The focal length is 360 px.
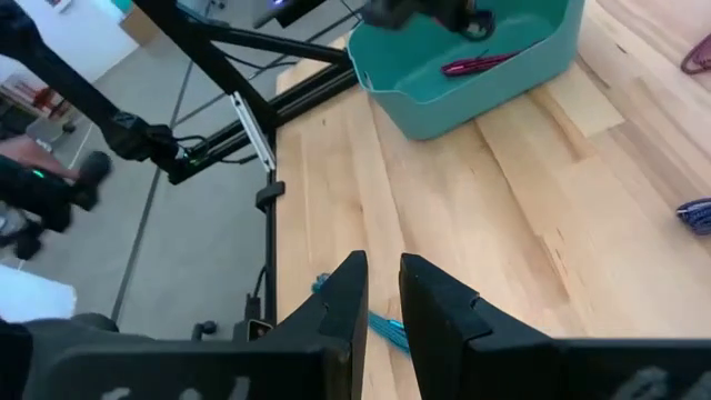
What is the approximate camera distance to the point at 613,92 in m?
0.41

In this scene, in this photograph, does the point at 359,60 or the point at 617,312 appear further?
the point at 359,60

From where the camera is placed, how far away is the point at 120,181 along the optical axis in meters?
2.92

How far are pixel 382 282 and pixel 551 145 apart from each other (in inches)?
9.97

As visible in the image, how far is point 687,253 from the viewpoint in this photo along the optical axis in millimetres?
303

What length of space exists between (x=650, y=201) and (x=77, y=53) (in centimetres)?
618.0

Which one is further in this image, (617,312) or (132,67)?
(132,67)

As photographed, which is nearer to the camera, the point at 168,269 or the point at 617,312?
the point at 617,312

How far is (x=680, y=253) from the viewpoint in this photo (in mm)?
305

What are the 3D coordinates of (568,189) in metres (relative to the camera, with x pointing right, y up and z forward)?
(0.228, 0.013, 0.378)

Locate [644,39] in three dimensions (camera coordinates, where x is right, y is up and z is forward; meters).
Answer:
(0.347, 0.192, 0.422)

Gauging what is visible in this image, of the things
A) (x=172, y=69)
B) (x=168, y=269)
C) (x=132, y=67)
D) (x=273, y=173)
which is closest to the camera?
(x=273, y=173)

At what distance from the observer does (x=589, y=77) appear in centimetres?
43.3

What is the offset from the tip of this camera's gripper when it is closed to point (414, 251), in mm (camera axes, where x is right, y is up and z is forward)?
(63, -41, 319)

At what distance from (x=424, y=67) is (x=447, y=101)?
0.529 feet

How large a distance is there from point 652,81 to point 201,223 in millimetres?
2049

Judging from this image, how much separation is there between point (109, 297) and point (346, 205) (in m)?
2.23

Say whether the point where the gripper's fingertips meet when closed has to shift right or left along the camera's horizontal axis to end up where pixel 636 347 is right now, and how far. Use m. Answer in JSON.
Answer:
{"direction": "right", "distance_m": 0.017}

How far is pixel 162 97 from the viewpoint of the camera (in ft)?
11.82

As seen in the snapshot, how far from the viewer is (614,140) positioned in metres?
0.38

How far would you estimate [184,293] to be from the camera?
70.66 inches

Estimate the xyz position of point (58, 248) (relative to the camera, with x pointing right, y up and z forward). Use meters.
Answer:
(-2.342, -0.373, 2.829)

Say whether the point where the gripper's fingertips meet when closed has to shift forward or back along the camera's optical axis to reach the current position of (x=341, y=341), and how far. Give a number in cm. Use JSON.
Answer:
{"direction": "back", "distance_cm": 5.2}

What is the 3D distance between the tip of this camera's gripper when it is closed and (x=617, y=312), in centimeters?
30.2

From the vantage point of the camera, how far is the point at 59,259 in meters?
2.72

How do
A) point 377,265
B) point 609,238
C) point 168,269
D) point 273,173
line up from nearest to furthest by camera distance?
point 609,238, point 377,265, point 273,173, point 168,269

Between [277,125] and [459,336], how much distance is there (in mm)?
689
